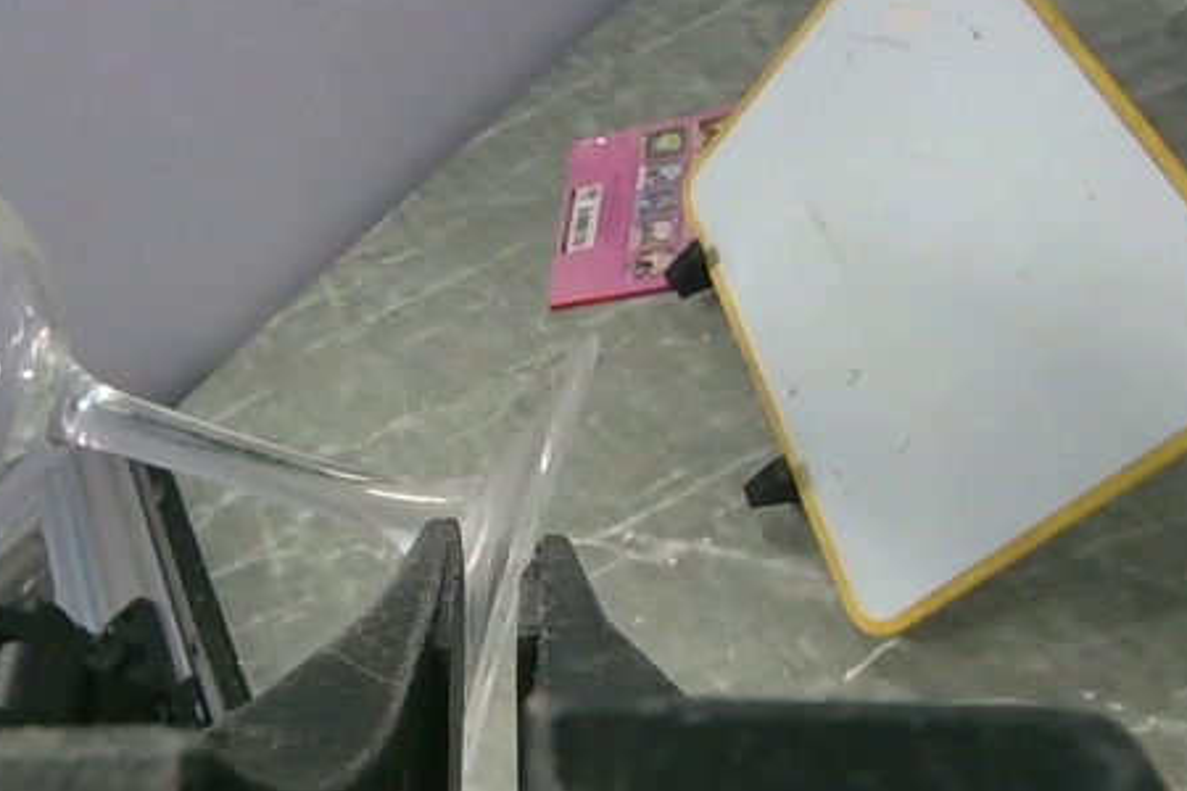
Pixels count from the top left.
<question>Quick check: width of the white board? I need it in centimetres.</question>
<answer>20.6 centimeters</answer>
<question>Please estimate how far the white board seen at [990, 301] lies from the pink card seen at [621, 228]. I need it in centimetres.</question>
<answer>28.9 centimeters</answer>
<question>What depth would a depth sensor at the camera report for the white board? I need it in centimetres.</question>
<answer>42.4 centimeters</answer>
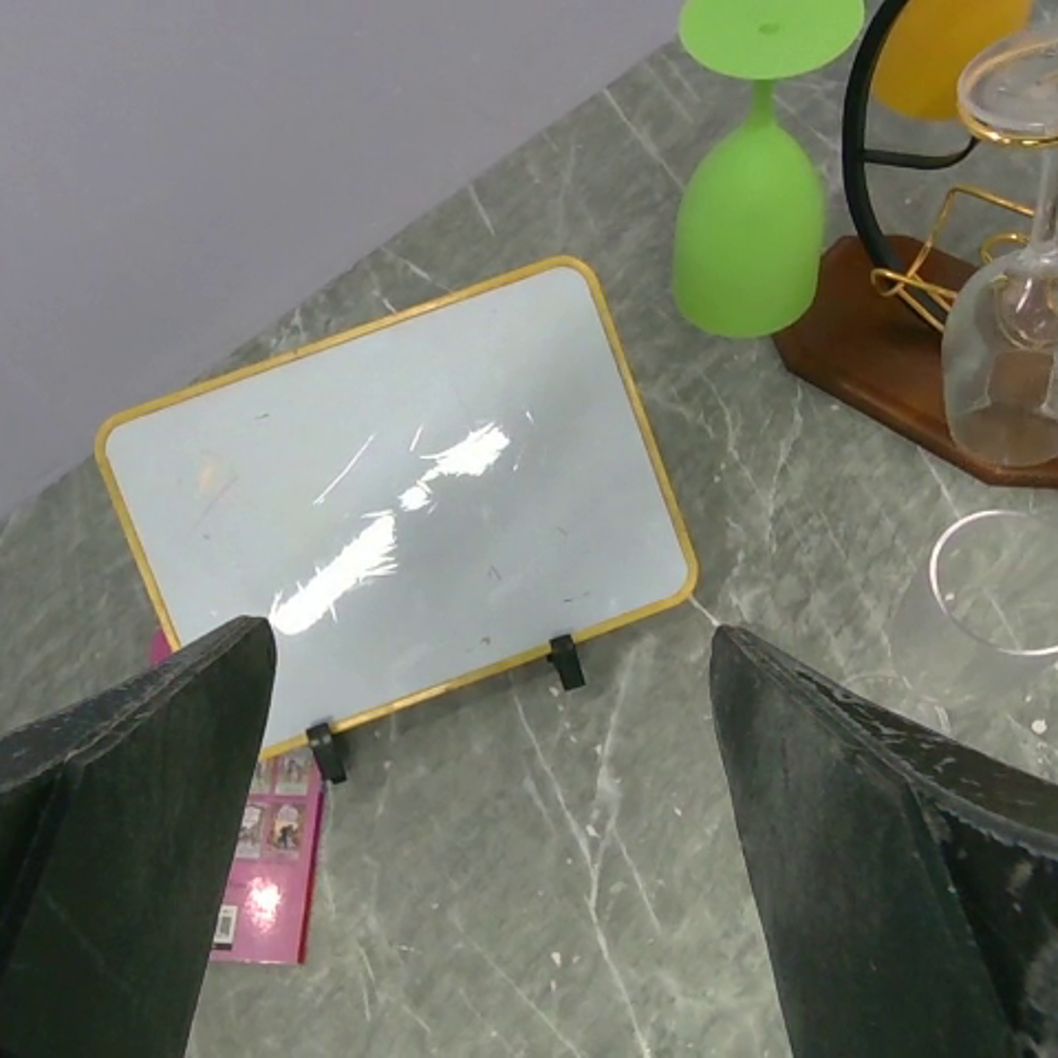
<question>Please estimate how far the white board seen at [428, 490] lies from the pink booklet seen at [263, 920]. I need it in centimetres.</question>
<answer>25.9 centimeters</answer>
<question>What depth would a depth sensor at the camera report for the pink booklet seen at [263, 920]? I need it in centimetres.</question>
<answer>48.2 centimeters</answer>
